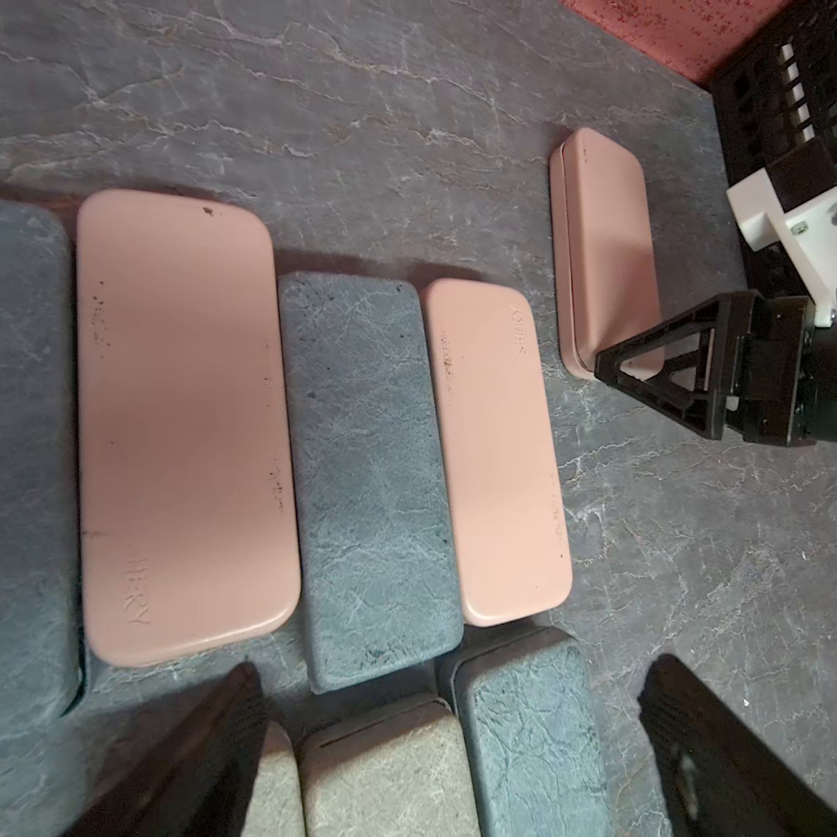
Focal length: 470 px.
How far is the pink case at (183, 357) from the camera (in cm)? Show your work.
Actual size ≈ 16.2 cm
Opposite edges: (179, 197), (193, 652)
Size in the image = √((193 − 179)² + (652 − 197)²) = 455 px
Depth = focal length × actual size / size in the image = 470 × 16.2 / 455 = 16.7 cm
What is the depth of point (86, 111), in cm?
20.7
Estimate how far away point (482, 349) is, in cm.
24.6
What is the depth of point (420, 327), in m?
0.226
